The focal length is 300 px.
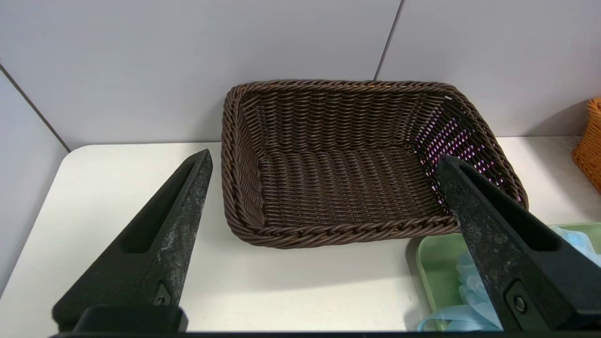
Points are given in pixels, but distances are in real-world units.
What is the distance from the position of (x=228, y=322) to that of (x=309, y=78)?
27.8 cm

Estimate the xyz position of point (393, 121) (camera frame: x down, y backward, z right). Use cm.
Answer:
(-6.7, -41.1, 12.6)

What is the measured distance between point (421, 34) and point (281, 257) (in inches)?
11.46

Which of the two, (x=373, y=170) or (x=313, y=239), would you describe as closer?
(x=313, y=239)

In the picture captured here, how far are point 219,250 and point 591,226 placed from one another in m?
0.480

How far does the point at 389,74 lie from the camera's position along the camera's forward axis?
1.213 ft

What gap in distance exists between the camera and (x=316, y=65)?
13.65 inches

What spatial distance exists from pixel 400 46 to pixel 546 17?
0.159m

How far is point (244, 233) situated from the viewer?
0.248 m

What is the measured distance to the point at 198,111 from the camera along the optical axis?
1.248 ft

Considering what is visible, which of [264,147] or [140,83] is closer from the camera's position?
[140,83]

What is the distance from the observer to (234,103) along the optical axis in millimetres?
327

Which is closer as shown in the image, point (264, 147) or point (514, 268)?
point (514, 268)

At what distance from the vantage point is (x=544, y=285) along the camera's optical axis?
68 mm

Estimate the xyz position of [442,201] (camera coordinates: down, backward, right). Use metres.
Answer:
(0.039, -0.390, 0.184)

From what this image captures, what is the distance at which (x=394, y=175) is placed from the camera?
0.408m

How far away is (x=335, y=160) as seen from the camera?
415 millimetres

